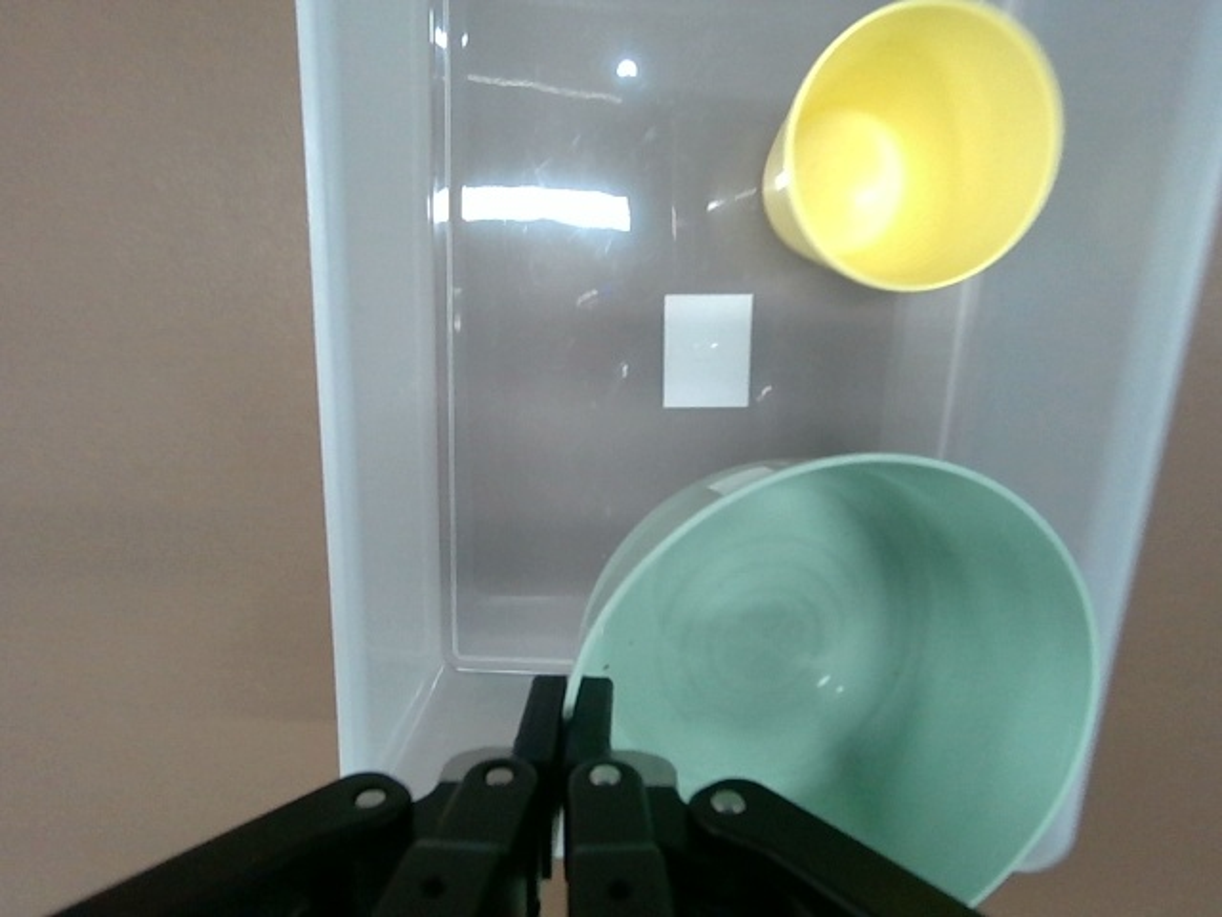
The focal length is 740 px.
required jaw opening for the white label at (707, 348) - 36 mm.
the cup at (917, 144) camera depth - 266 mm.
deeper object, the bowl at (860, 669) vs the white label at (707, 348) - The white label.
